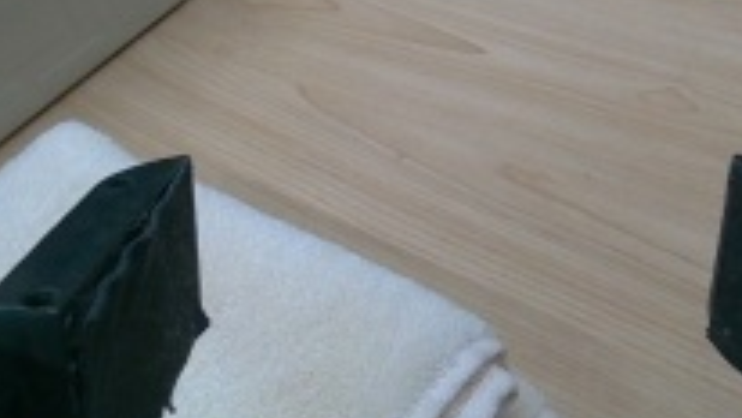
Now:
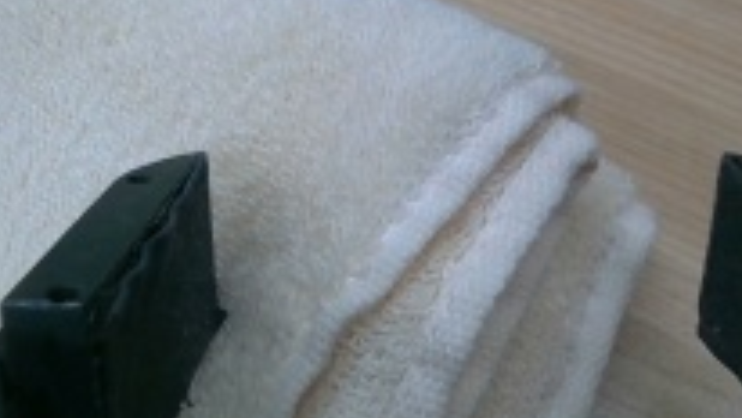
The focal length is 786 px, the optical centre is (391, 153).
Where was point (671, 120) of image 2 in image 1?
[577, 347]
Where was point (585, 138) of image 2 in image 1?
[508, 379]
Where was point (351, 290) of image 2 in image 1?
out of view
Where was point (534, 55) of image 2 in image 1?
[478, 326]
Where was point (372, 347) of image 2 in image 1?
out of view
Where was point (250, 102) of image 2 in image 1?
[308, 353]
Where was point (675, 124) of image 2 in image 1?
[579, 350]
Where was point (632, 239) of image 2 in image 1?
out of view
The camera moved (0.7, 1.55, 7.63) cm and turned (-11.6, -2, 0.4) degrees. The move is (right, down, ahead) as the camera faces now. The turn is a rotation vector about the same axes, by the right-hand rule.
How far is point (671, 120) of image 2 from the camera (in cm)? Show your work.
Match in image 1: (577, 347)
Lens distortion: small
With the camera's turn undone = (577, 347) rotated by (11.6, 2, -0.4) degrees = (601, 184)
Shift in x = 601 - 671 = -70 px
Pixels from centre = 601 - 391 = 210 px
Depth = (focal length * move right - pixels from centre * move ahead) / shift = (786 * 0.7 - 210 * 7.63) / (-70) = (550.2 - 1602.3) / (-70) = -1052.1 / (-70) = 15.0 cm
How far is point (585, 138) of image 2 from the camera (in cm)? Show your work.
Match in image 1: (508, 379)
Lens distortion: small
With the camera's turn undone = (508, 379) rotated by (11.6, 2, -0.4) degrees = (533, 214)
Shift in y = 214 - 138 = 76 px
Pixels from centre = 214 - 153 = 61 px
Depth = (focal length * move down - pixels from centre * move ahead) / shift = (786 * 1.55 - 61 * 7.63) / 76 = (1218.3 - 465.43) / 76 = 752.87 / 76 = 9.9 cm
